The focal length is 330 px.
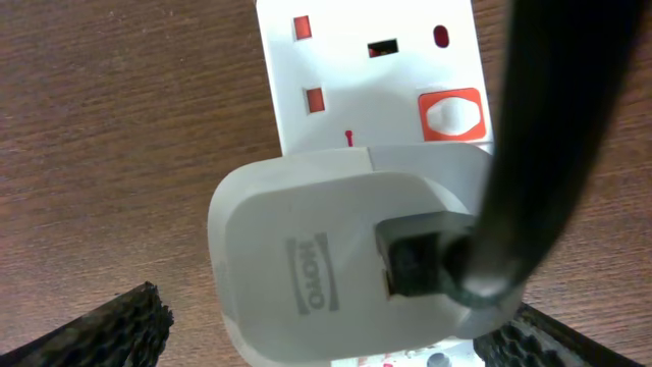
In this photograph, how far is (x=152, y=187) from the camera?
0.465 feet

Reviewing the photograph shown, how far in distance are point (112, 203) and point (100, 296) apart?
4.2 centimetres

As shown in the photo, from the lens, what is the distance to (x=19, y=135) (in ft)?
0.48

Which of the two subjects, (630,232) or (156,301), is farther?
(630,232)

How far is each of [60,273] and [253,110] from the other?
113mm

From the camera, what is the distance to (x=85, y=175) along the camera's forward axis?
144 millimetres

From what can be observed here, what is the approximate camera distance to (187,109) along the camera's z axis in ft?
0.46

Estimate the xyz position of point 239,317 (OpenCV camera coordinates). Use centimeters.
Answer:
(-1.9, 3.1, 7.4)

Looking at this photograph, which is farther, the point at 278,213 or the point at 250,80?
the point at 250,80

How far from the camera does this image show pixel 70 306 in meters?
0.15

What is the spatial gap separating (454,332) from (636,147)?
0.12m

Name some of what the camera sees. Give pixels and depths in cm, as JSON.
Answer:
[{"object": "white rounded-square adapter", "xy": [305, 224], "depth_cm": 7.3}, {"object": "rounded orange-red rocker switch", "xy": [449, 115], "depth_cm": 10.5}]

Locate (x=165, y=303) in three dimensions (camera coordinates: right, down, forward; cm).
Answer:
(-6.8, 5.2, 14.2)

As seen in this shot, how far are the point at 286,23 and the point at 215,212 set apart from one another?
0.07 meters

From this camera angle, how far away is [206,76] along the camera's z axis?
13.9 cm

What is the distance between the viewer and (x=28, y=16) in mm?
145

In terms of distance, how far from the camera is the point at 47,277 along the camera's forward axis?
0.481 ft
